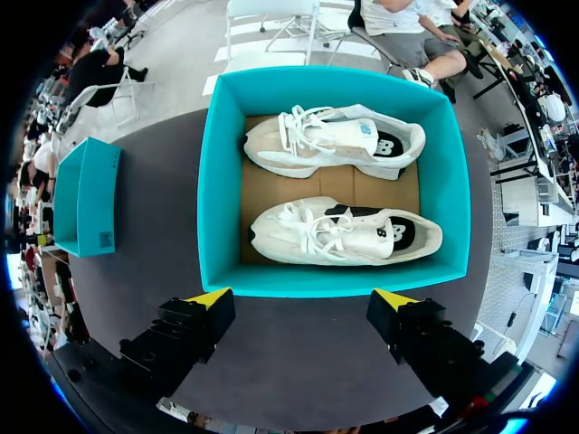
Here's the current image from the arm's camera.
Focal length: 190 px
Input: Which side of the image has the insole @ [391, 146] in it, left or right?
Output: right
Input: Would a line sliding down from the top of the photo reach the shoe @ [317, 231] before the tongue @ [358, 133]?
Output: no
Input: Reading the scene right to left like a line of text, which comes first, the tongue or the teal shoebox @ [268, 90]?
Output: the tongue
Input: When pixel columns are numbered from the left, which object has the smaller column index, the teal shoebox or the tongue?
Output: the teal shoebox
Input: If you faced the camera, which of your ears, left or right, would be farther from the insole?
Output: right
Input: If you swept your eyes down from the top edge of the picture, which of the shoe or the insole would you come to first?
Output: the insole
